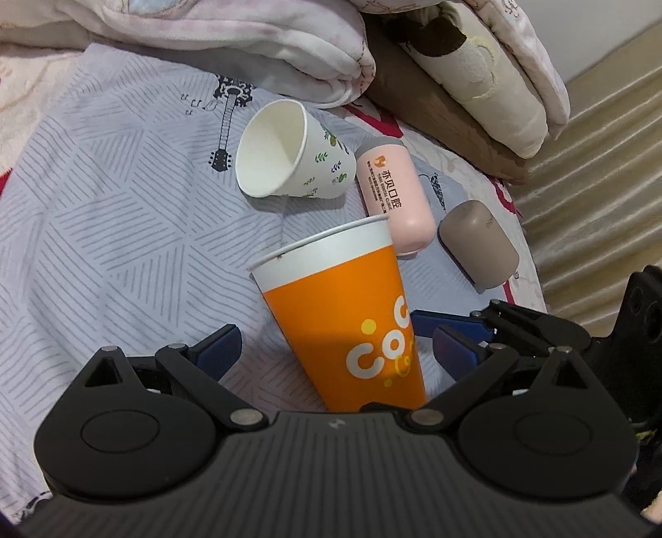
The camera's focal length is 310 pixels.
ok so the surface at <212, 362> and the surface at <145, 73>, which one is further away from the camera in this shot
surface at <145, 73>
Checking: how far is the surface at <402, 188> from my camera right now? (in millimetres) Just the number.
278
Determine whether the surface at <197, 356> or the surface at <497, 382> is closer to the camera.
surface at <497, 382>
